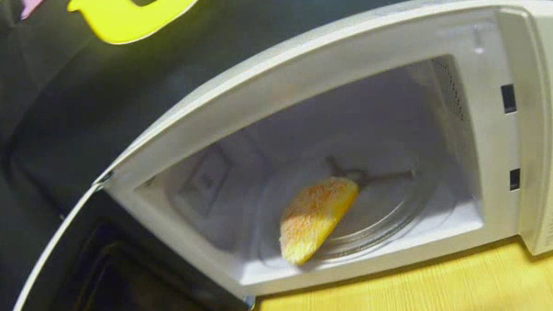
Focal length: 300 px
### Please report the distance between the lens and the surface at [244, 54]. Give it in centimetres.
Roughly 58 centimetres.

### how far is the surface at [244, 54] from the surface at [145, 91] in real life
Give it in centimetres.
Estimated: 24 centimetres.

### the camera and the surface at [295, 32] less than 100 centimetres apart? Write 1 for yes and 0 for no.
1

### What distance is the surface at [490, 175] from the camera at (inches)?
Somewhere near 7 inches.

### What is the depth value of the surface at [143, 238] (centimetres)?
The camera is 22 centimetres from the surface at [143, 238].

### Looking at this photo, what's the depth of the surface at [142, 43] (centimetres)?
Around 57 centimetres.

